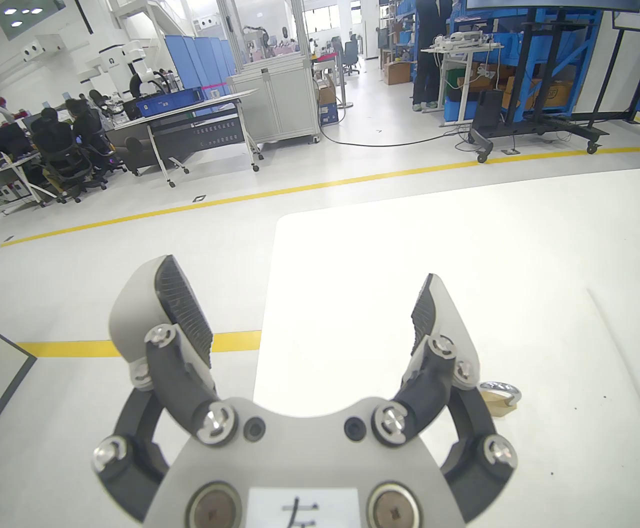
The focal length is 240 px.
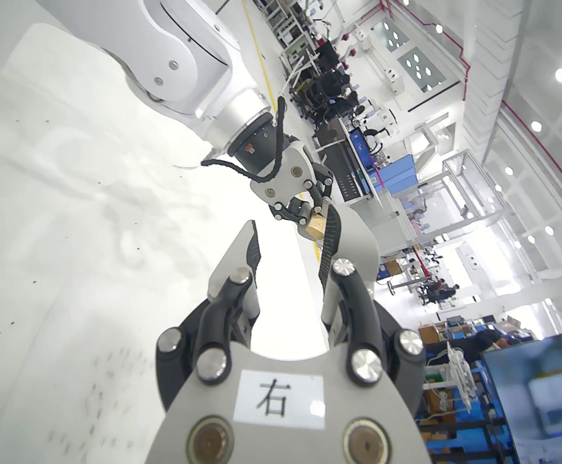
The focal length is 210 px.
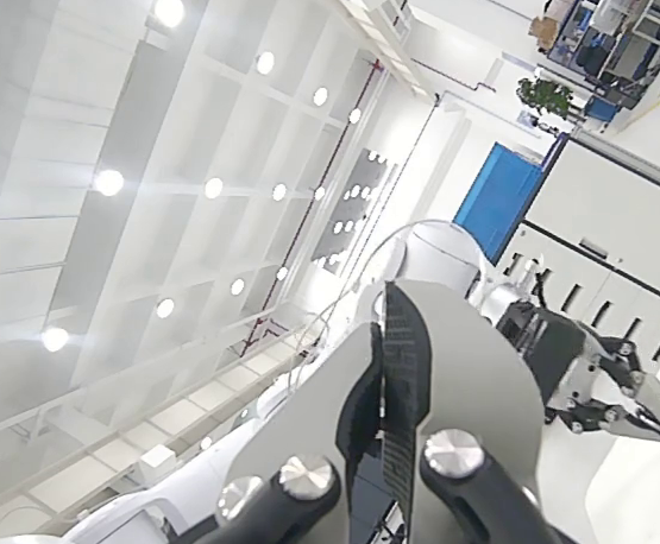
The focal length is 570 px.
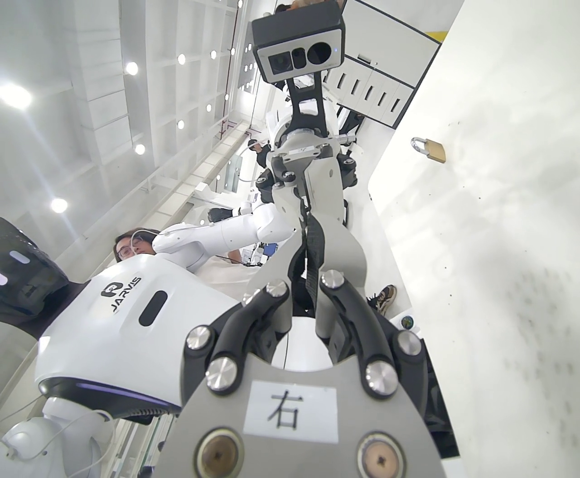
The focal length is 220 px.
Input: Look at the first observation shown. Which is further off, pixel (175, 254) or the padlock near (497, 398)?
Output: Pixel (175, 254)
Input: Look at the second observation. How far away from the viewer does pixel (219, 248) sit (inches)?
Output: Around 15.2 in
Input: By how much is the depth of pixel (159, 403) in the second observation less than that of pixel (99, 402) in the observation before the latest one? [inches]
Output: 221.6 in
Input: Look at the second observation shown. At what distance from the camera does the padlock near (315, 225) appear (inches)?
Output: Around 9.4 in
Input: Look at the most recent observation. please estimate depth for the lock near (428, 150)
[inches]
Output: Around 14.6 in
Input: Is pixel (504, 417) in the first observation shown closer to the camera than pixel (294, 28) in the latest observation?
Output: No
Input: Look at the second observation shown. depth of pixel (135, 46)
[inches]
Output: Around 5.5 in
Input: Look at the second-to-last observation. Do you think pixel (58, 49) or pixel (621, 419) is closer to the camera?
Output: Pixel (621, 419)
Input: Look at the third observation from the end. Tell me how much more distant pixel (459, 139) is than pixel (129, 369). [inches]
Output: Around 211.0 in
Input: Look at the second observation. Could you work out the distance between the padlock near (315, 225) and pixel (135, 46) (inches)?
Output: Around 8.6 in
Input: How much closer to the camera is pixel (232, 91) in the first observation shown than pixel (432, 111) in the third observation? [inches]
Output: 156.2 in
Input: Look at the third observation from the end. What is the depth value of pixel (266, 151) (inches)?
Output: Around 8.4 in
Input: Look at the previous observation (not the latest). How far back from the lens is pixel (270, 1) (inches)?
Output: Around 210.8 in
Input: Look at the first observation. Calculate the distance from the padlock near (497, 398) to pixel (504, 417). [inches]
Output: Around 1.6 in
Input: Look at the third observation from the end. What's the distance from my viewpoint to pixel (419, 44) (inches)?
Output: Around 204.8 in
